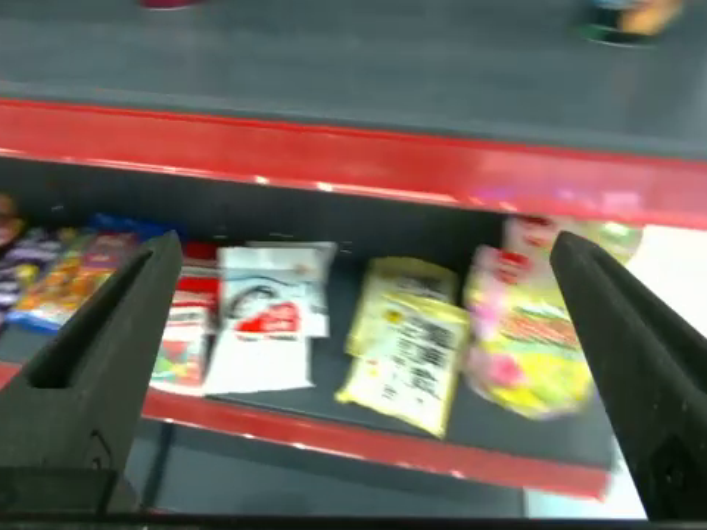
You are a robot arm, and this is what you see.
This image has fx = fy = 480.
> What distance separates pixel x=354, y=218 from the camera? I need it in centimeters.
Roughly 76.4 cm.
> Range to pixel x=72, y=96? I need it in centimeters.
Roughly 31.1 cm.
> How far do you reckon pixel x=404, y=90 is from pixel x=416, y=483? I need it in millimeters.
Roughly 846 mm.
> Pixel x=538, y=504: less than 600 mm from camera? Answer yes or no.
No.
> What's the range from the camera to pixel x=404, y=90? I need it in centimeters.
Roughly 32.6 cm.
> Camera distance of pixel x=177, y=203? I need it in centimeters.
Roughly 79.4 cm.
